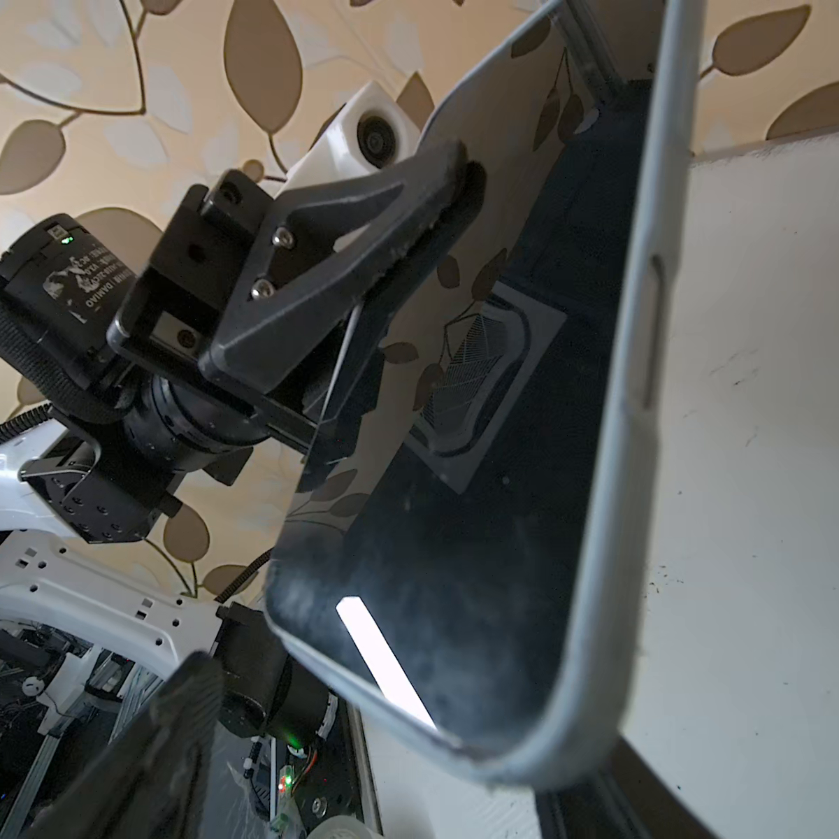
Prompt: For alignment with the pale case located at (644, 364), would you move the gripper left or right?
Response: Pretty sure it's right.

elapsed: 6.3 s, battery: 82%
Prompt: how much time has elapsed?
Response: 6.3 seconds have elapsed.

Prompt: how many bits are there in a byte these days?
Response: there are eight bits in a byte.

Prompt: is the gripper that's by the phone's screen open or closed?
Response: it's closed around the edge of the phone.

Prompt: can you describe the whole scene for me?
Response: a phone with a dark, smudged screen and a light grey case is tilted up close to the camera, with a black robot gripper at its edge. white and black robot arm parts are on the left, with some wiring and small lights near the bottom. behind it all are a beige wall with brown leaves on it and a plain white surface.

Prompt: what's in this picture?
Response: a black robot gripper is holding up a phone in a pale grey case, in front of a wall with leaf-patterned wallpaper.

